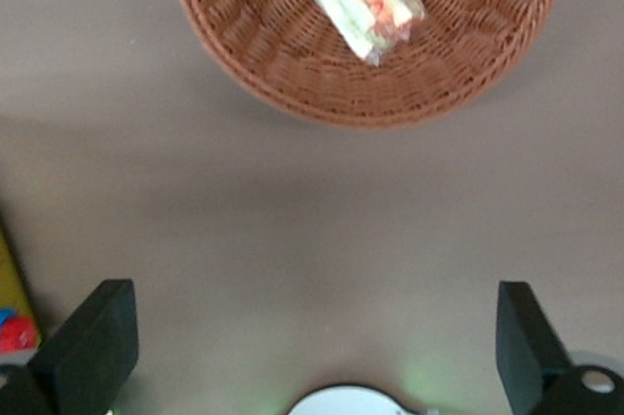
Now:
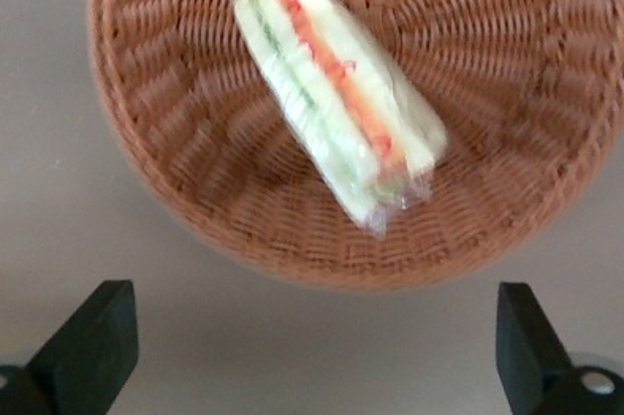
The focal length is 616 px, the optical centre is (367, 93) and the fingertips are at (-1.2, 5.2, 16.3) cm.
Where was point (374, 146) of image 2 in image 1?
[372, 6]
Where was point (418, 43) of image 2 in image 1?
out of view
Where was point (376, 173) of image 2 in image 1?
[372, 24]
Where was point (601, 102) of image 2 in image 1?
out of view
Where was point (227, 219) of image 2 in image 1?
[264, 77]
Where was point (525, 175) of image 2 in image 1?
[484, 46]
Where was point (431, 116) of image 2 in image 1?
out of view
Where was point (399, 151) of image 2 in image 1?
[389, 9]
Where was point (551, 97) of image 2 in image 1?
out of view
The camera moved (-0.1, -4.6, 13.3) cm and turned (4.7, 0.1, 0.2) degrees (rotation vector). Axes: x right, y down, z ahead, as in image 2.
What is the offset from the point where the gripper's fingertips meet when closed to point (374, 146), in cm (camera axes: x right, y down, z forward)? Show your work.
Same point in image 1: (372, 6)
Lens distortion: small
Without the rotation = (372, 6) rotated by (-4.7, -0.1, -0.2) degrees = (371, 57)
Shift in y = 57 - 146 = -89 px
Pixels from centre = 57 - 93 = -36 px
Depth = (focal length * move down - pixels from centre * move ahead) / shift = (616 * (-4.6) - (-36) * 13.3) / (-89) = (-2833.6 - (-478.8)) / (-89) = -2354.8 / (-89) = 26.5 cm
Right of the camera = (x - centre x) * depth / focal length = (374 - 367) * 26.5 / 616 = 0.3 cm
Down from the camera = (y - centre y) * depth / focal length = (146 - 93) * 26.5 / 616 = 2.3 cm
From the fingertips = (right, down, depth) - fingertips = (0.3, 2.3, 26.5) - (-1.2, 5.2, 16.3) = (1.5, -2.9, 10.2) cm
Between the fingers? no
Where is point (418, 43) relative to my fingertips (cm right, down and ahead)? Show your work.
Same point in image 1: out of view, so can't triangulate
Estimated depth: about 36.5 cm
Right of the camera = (x - centre x) * depth / focal length = (418 - 367) * 36.5 / 616 = 3.0 cm
Down from the camera = (y - centre y) * depth / focal length = (43 - 93) * 36.5 / 616 = -3.0 cm
From the fingertips = (right, down, depth) - fingertips = (3.0, -3.0, 36.5) - (-1.2, 5.2, 16.3) = (4.2, -8.2, 20.2) cm
Between the fingers? no
